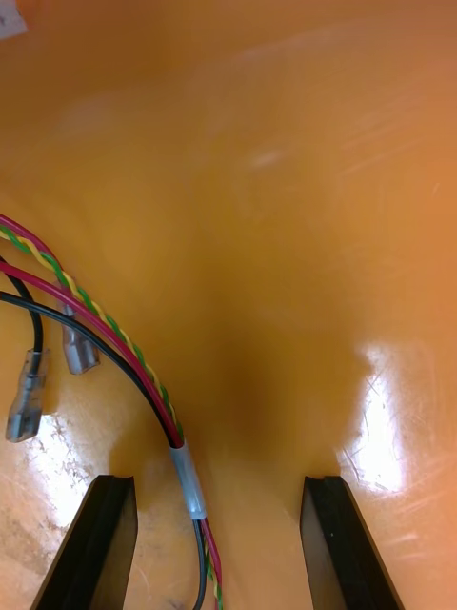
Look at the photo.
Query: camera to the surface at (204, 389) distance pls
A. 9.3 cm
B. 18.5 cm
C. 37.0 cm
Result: A
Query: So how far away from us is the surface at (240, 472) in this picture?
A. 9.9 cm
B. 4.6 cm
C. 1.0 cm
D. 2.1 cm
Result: A
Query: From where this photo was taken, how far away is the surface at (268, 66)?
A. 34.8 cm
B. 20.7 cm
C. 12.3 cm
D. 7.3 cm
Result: D
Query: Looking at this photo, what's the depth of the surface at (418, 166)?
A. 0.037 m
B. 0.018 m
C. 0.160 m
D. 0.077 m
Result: D
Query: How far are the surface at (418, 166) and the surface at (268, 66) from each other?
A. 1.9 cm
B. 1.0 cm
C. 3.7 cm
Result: C
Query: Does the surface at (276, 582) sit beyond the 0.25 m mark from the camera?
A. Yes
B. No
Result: B
